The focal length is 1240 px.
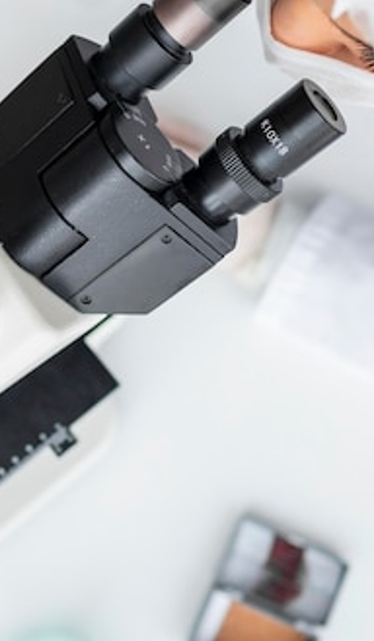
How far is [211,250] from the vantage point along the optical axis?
670 mm

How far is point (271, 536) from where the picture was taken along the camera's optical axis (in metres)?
0.98

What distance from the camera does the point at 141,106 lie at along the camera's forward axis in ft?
2.14

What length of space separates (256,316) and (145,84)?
37cm

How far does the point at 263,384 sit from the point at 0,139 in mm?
385

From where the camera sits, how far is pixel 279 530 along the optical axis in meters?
0.98

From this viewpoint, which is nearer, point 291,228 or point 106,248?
point 106,248

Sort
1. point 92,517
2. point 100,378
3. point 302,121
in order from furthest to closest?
point 92,517 > point 100,378 > point 302,121

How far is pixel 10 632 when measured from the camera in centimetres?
97

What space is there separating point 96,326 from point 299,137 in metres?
0.19

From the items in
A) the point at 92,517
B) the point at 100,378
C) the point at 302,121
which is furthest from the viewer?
the point at 92,517

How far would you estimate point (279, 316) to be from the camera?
3.20 ft

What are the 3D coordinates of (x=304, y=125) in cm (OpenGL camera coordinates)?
(6, 10, -63)

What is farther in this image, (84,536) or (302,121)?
(84,536)

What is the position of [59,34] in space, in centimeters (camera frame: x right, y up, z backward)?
(-10, 22, -95)

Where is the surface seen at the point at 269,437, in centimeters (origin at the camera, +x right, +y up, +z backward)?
(6, -9, -98)

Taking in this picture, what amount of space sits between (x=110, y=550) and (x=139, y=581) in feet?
0.11

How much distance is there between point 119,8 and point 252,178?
1.21 ft

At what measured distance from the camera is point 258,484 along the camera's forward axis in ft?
3.23

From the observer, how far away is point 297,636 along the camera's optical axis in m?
0.99

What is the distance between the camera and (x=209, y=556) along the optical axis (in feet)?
3.23

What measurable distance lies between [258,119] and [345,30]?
0.28 feet

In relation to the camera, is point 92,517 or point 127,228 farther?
point 92,517
